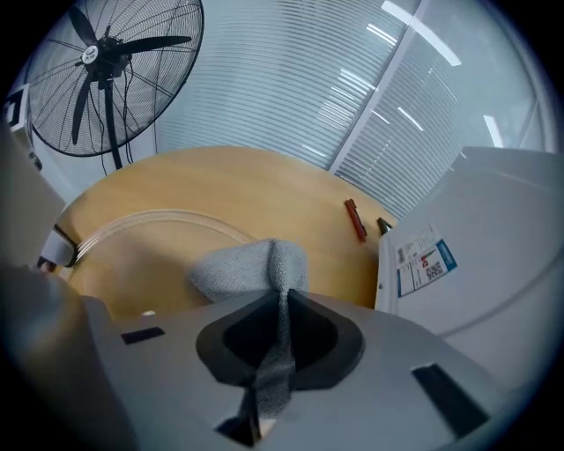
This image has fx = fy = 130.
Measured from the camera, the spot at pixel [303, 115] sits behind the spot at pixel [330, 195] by 11.8cm.
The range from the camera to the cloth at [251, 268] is 12.0cm.
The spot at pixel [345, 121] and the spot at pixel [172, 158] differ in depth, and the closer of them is the spot at pixel [172, 158].
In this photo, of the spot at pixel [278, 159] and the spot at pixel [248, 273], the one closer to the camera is the spot at pixel [248, 273].
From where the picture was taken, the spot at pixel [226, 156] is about 27.9cm away.
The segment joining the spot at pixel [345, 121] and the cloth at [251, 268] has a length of 61.3cm.
